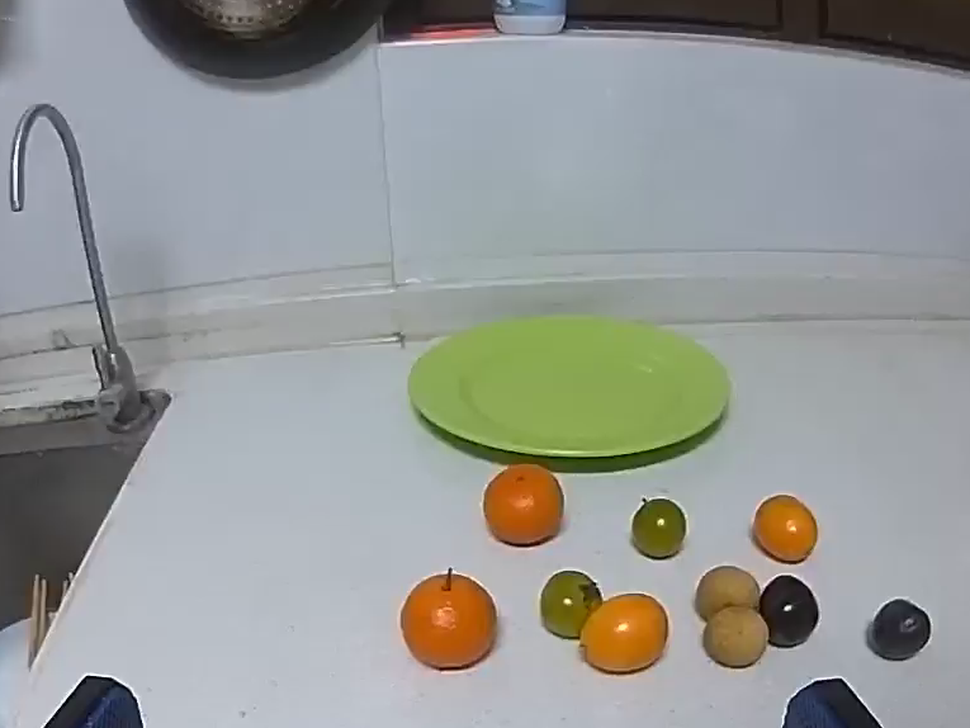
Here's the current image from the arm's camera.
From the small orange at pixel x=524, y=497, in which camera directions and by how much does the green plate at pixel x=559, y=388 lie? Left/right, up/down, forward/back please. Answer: 0.038 m to the right, 0.069 m up, 0.160 m forward
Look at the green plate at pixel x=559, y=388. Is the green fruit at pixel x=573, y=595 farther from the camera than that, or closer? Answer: closer
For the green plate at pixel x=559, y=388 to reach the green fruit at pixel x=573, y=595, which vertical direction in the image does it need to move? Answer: down
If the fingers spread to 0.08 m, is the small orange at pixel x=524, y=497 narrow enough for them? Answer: yes
